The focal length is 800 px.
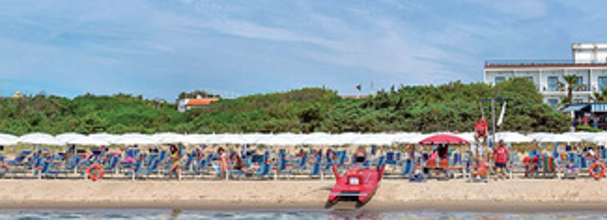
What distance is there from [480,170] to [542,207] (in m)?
4.43

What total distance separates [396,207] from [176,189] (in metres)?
6.52

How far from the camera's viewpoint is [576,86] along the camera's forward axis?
64.1m

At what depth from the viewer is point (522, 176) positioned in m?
23.6

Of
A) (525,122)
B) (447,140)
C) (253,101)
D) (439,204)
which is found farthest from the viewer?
(253,101)

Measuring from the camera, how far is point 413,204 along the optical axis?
19.5 m

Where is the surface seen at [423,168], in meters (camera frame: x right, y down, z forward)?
(3.54, 1.75, 23.57)

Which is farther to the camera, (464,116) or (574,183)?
(464,116)

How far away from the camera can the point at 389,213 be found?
18452mm

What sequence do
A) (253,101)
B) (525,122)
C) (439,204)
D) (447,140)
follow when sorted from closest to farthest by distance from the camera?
(439,204) < (447,140) < (525,122) < (253,101)

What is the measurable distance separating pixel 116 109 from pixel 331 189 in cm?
3692

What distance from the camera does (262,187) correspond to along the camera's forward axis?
22.2m

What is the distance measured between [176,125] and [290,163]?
27.9 meters

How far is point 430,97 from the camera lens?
51209 millimetres

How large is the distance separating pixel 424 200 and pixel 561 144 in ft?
67.7

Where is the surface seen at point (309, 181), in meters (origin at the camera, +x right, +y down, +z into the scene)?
(0.19, 2.07, 23.36)

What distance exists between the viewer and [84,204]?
21275 millimetres

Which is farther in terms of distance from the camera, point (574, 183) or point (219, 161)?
point (219, 161)

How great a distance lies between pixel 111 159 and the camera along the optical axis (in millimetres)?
26150

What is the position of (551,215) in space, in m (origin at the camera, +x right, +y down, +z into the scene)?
(5.44, 2.33, 17.04)

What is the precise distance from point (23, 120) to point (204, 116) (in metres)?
10.7

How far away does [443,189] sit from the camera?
67.8 feet

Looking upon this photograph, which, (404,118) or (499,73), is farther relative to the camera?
(499,73)
